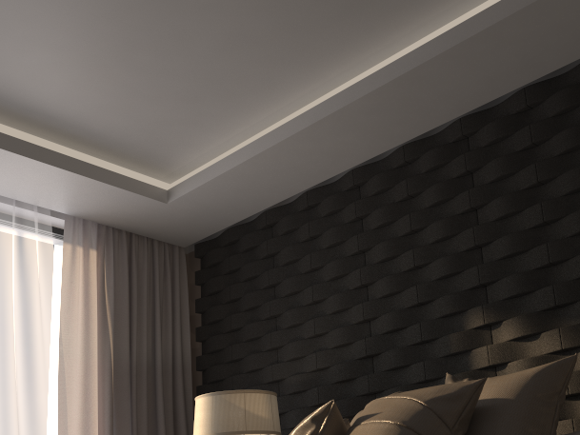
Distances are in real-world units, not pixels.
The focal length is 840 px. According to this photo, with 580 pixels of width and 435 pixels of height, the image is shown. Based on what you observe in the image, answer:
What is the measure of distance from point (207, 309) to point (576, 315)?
9.34 ft

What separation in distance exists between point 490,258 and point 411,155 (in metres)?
0.81

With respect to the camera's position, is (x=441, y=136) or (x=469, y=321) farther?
(x=441, y=136)

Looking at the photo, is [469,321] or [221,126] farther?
[221,126]

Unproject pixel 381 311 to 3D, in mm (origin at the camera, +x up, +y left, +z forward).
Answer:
(-508, -492, 4471)

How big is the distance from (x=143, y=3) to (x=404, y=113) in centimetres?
138

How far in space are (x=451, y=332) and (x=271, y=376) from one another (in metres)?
1.37

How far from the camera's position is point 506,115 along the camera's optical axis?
4.09 meters

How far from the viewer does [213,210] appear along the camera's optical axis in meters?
5.40

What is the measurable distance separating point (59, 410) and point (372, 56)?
2.72m

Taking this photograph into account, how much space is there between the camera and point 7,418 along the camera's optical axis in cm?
472

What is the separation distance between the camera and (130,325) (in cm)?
553

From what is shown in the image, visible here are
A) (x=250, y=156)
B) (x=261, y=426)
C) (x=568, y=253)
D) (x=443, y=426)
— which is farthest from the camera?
(x=250, y=156)

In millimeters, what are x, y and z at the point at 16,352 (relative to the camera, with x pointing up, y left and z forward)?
(-774, 1544, 4933)

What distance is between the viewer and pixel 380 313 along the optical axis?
176 inches

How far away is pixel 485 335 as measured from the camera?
3.93 m

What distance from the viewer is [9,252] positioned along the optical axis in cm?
501

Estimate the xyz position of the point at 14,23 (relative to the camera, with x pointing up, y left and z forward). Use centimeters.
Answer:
(82, 116, 376)

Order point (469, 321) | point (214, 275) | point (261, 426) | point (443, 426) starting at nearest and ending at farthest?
point (443, 426) → point (469, 321) → point (261, 426) → point (214, 275)

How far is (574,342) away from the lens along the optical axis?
138 inches

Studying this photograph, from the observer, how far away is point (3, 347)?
4.83 meters

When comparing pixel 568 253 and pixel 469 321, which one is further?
pixel 469 321

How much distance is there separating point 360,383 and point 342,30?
6.07 ft
